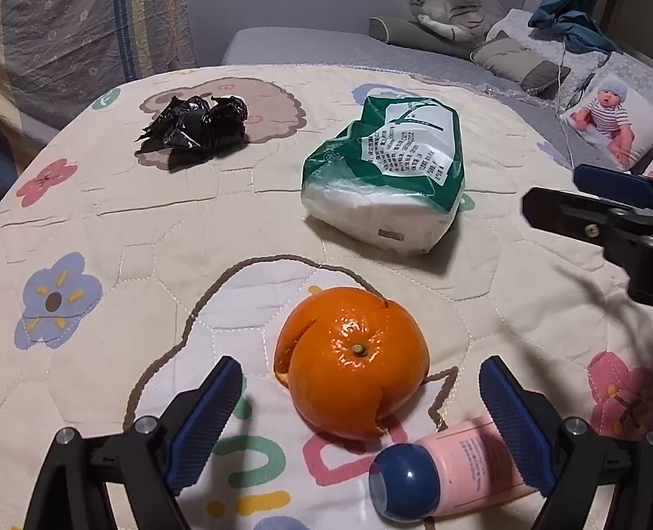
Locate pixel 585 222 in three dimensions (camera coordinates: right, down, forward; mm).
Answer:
(95, -17, 89)

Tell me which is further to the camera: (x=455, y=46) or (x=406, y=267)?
(x=455, y=46)

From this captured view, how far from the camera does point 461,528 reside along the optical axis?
0.293 ft

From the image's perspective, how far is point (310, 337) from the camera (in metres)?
0.120

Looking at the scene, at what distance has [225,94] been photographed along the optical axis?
13.54 inches

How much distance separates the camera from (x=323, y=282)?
0.174 m

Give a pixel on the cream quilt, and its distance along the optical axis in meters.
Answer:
[101,223], 0.193 meters

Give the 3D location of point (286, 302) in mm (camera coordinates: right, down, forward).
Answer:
(-21, 19, 164)

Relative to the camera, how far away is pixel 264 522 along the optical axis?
9.2cm

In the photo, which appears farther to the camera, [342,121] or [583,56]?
[583,56]

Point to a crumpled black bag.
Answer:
(195, 124)

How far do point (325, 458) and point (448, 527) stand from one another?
61 millimetres

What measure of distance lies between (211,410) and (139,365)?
0.071 m

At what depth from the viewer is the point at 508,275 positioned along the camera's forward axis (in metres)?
0.185

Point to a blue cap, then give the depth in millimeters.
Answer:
[406,481], 89 millimeters

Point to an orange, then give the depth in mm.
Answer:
(356,344), 115 mm

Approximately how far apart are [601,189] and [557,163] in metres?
0.213

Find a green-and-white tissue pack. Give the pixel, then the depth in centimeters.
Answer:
(388, 175), 17.9 centimeters

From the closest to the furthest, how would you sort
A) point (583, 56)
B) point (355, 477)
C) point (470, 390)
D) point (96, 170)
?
point (355, 477) < point (470, 390) < point (96, 170) < point (583, 56)

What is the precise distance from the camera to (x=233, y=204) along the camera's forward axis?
21.2 centimetres

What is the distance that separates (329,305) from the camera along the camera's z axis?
13.0 centimetres

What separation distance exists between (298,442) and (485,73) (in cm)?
171.0
